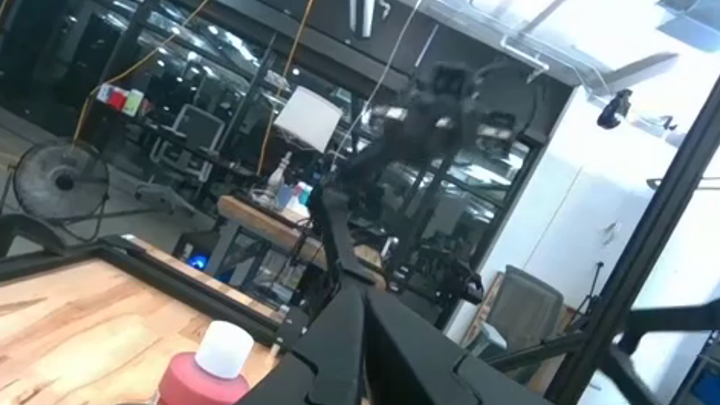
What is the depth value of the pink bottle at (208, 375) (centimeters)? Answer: It's roughly 26.0 cm from the lens.
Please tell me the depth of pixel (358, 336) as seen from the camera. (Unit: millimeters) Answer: Depth: 80 mm.
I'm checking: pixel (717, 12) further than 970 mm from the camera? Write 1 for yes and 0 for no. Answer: 1
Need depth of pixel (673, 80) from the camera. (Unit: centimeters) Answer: Close to 338.1 cm.
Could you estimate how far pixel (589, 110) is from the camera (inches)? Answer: Roughly 151.3 in from the viewpoint.
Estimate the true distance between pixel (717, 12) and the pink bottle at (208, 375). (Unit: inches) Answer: My estimate is 109.0 in.
